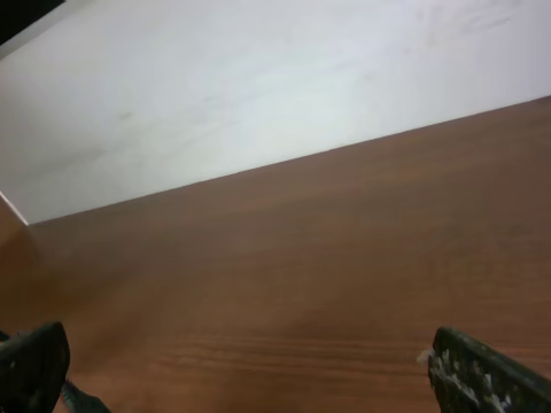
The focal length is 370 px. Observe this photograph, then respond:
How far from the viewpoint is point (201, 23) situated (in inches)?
22.67

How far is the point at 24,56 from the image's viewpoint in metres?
0.693

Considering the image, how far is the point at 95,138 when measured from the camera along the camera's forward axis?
2.495 ft

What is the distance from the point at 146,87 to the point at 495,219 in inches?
22.94

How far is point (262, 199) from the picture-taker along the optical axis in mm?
581

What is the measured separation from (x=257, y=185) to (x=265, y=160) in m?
0.073

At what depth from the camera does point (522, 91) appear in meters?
0.522

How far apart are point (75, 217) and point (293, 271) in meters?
0.699

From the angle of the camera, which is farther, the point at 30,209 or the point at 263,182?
the point at 30,209

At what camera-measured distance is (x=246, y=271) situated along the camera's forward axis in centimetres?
43.5

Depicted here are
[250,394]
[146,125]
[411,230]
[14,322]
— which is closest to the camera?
[250,394]

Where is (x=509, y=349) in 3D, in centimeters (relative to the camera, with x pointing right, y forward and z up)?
(15.4, 25.4, -9.4)

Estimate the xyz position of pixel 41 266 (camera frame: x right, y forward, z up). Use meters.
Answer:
(-0.455, 0.695, -0.117)

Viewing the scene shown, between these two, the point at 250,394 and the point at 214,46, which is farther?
the point at 214,46

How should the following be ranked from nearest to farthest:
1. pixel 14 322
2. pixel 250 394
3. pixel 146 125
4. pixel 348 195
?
pixel 250 394 → pixel 348 195 → pixel 14 322 → pixel 146 125

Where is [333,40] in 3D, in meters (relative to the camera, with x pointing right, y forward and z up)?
(0.083, 0.544, 0.241)

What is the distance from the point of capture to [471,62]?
517 millimetres

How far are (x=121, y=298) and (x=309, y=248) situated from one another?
0.265 m

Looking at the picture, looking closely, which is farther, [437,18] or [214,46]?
[214,46]

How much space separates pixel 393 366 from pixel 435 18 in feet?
1.459

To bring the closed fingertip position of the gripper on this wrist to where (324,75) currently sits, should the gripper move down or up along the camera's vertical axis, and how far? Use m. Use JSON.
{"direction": "up", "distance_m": 0.236}

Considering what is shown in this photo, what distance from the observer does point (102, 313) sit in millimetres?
473

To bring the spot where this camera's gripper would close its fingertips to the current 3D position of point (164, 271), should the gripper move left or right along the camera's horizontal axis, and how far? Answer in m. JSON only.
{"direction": "left", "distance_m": 0.147}

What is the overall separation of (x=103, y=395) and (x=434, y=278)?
327 millimetres

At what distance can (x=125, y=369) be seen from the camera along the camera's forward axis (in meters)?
0.369

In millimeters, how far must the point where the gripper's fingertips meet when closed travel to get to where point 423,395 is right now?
205

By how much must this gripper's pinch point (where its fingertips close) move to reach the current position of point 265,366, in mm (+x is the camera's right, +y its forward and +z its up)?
(-3, 218, -100)
